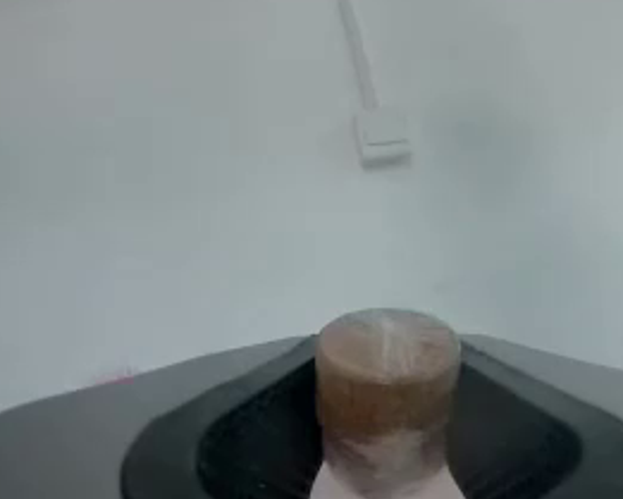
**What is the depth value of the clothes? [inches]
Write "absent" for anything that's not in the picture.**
absent

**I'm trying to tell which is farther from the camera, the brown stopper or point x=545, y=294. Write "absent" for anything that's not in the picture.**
Point x=545, y=294, I'd say.

